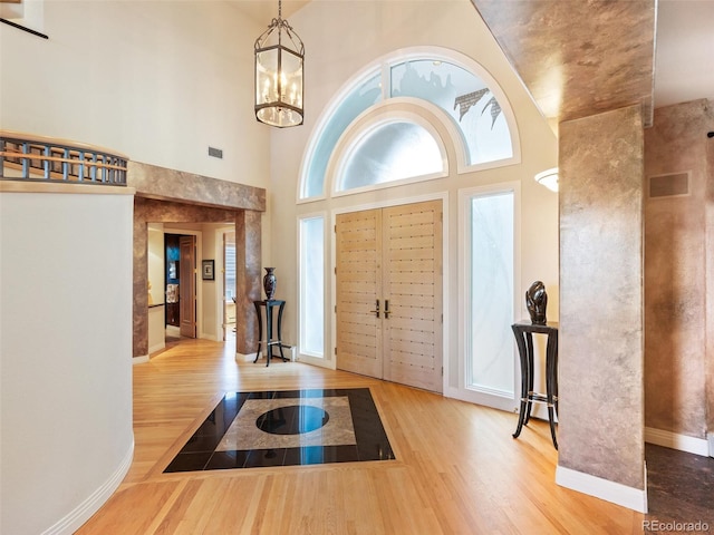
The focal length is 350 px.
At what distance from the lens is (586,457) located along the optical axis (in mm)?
2346

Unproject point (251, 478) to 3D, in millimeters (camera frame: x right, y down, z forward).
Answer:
(-763, 1530, 2543)

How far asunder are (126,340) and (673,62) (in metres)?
4.39

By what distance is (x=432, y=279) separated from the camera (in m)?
4.31

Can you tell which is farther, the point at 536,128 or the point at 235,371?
the point at 235,371

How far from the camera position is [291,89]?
3340mm

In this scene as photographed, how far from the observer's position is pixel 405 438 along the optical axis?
3146mm

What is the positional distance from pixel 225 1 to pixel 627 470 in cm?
752

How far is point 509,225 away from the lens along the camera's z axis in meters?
3.79

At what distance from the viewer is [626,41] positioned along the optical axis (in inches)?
62.2

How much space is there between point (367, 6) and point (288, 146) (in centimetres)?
235

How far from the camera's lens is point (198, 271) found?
7.95m

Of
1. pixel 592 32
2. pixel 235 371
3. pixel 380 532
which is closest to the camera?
pixel 592 32

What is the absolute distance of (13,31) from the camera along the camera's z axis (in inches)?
142

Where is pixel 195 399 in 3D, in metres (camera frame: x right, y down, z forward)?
(-1.91, 1.57, 4.16)

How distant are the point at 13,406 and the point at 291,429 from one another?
82.9 inches

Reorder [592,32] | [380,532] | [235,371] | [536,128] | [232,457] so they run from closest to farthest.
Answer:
1. [592,32]
2. [380,532]
3. [232,457]
4. [536,128]
5. [235,371]

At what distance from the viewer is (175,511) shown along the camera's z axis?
2.19 meters

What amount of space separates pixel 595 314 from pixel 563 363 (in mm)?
398

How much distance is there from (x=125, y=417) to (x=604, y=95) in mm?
3878

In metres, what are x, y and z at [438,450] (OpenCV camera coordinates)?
(0.68, 1.52, 2.92)

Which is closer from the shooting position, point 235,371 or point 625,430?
point 625,430

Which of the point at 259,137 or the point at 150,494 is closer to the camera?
the point at 150,494
